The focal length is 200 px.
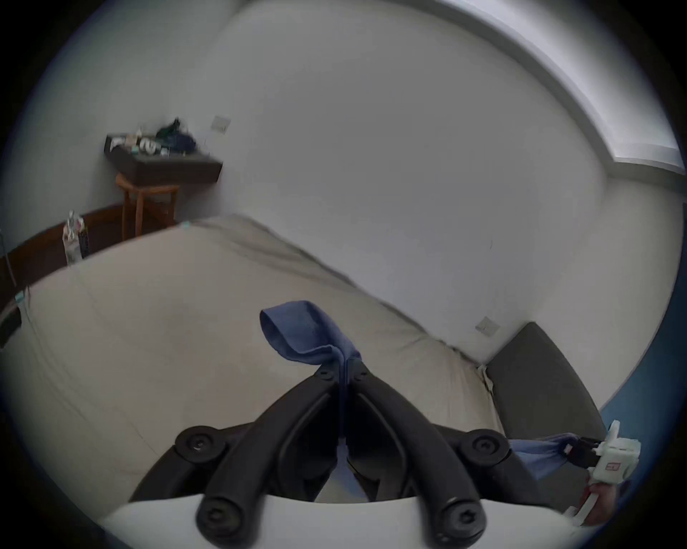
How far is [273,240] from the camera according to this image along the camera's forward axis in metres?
1.058

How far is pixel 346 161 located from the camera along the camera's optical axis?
0.899m

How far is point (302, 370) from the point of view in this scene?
0.531 meters

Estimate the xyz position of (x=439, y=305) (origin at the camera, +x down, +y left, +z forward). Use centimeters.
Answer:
(17.1, -55.2, 108.5)

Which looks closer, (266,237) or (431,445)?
(431,445)

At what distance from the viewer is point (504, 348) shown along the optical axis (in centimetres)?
104.4

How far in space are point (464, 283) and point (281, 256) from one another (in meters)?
0.996

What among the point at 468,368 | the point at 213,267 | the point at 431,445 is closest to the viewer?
the point at 431,445

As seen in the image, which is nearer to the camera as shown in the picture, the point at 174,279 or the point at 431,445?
the point at 431,445

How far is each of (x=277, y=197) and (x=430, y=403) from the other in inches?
48.29

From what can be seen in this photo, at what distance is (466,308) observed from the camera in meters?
1.062

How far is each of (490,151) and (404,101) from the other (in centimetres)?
49.7

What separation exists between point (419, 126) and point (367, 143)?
277 millimetres

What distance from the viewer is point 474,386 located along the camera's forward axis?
88.4cm

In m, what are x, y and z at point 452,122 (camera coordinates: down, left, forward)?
(-0.752, -0.531, 0.715)

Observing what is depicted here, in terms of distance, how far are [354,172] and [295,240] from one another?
48.7 cm

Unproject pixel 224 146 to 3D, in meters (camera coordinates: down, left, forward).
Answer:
(-0.807, 0.742, 0.956)

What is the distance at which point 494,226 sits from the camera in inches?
33.85

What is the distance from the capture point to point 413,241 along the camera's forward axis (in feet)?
3.237

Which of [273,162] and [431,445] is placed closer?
[431,445]

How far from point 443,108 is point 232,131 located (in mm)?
1196

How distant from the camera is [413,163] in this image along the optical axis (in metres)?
0.841

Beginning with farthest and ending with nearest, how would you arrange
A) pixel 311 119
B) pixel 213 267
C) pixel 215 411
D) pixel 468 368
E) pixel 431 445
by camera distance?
pixel 468 368
pixel 311 119
pixel 213 267
pixel 215 411
pixel 431 445
